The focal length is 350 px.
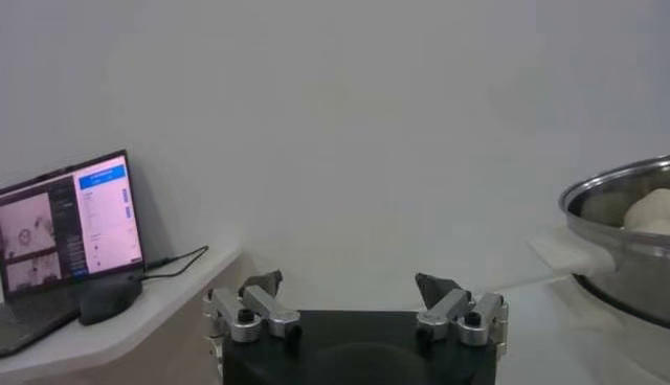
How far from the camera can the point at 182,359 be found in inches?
30.45

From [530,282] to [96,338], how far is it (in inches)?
26.99

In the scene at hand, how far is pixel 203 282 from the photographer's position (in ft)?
1.854

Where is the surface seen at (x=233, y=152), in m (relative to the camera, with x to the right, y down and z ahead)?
(-0.204, -0.083, 0.683)

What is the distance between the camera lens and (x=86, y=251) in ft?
2.363

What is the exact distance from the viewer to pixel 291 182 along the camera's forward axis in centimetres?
67.3

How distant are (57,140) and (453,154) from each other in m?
0.834

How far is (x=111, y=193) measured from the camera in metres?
0.710

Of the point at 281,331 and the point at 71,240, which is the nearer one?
the point at 281,331

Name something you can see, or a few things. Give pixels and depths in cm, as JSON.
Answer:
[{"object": "laptop", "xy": [73, 224], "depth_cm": 72.9}, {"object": "mouse", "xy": [110, 297], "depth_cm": 49.5}]

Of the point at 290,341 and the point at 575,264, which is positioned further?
the point at 575,264

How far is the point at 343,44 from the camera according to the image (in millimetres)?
612

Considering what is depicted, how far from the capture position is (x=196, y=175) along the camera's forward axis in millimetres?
706

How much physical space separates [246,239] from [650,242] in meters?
0.623

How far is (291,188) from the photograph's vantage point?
67.5 centimetres

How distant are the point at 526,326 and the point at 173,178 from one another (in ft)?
2.294

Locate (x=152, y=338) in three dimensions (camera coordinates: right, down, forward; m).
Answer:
(-0.420, 0.329, 0.778)

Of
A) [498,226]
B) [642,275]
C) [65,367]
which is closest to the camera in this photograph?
[642,275]
